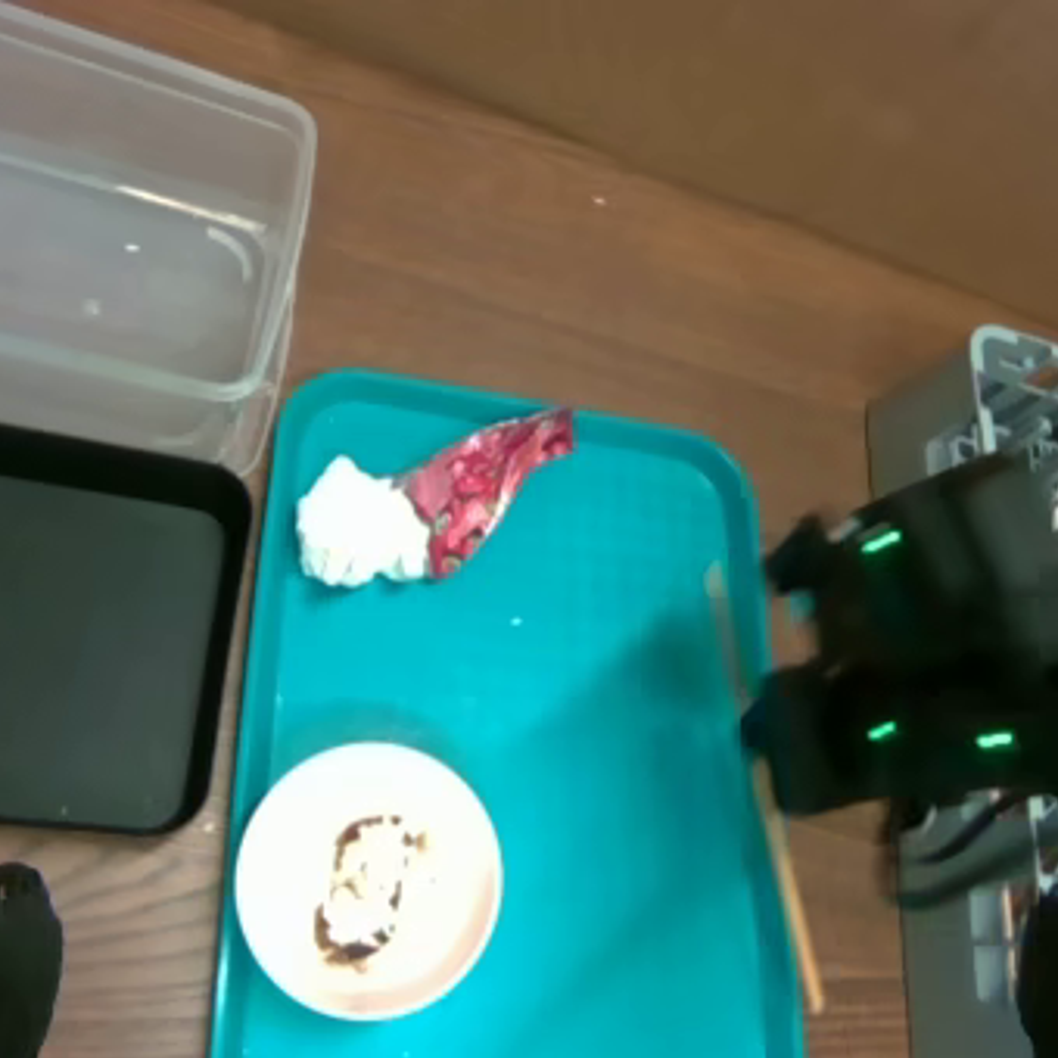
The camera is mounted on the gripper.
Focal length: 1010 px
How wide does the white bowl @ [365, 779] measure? approximately 12.0 cm
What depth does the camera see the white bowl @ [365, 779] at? approximately 48.3 cm
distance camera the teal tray approximately 57.4 cm
